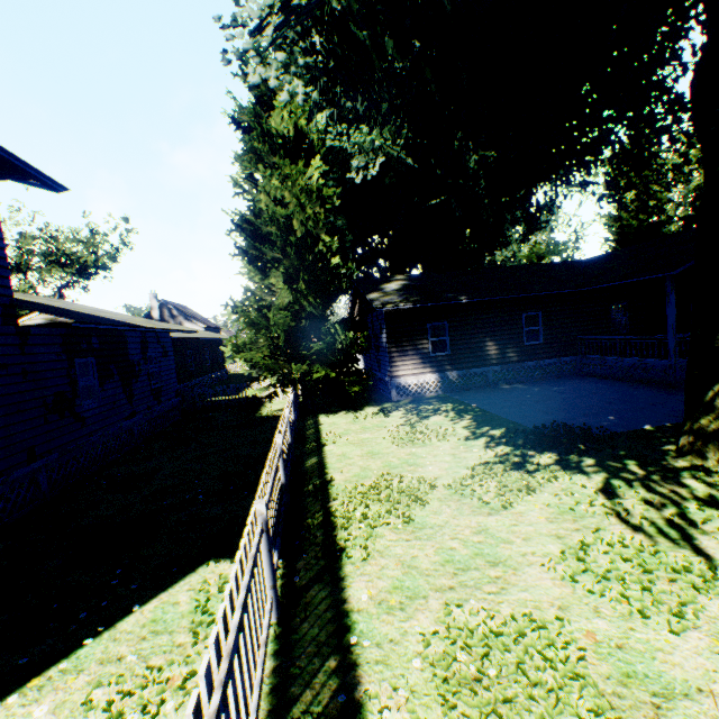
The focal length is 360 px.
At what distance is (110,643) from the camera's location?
4.37 metres

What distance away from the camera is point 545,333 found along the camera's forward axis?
60.4 ft

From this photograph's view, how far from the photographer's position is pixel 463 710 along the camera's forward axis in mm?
3182

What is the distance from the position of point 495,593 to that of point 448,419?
28.3 ft

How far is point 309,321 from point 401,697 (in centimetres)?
1346

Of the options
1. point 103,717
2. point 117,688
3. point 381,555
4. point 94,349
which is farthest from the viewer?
point 94,349

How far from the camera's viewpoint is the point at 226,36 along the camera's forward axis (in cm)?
938

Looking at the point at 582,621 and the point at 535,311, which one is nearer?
the point at 582,621

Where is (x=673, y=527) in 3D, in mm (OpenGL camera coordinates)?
(4742, -2537, -5430)

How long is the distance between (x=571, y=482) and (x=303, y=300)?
1096 cm

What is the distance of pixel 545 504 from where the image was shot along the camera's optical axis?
6.46 m

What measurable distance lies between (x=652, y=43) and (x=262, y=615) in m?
16.0

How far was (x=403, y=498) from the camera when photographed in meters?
7.30

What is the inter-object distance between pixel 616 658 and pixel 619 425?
8537mm

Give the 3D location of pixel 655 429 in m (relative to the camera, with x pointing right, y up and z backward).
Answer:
(7.96, -1.89, -9.67)

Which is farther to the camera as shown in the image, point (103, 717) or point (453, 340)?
point (453, 340)

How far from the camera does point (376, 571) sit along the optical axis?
5.16 metres

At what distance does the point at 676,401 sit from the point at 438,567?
12.0 metres

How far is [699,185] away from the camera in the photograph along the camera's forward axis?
30.9 meters

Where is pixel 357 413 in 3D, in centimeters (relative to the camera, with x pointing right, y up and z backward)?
(-7, -234, -1546)

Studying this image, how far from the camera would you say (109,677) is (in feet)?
12.8

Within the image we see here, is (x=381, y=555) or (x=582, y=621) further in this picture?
(x=381, y=555)

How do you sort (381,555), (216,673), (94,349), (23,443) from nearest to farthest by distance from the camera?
(216,673) < (381,555) < (23,443) < (94,349)
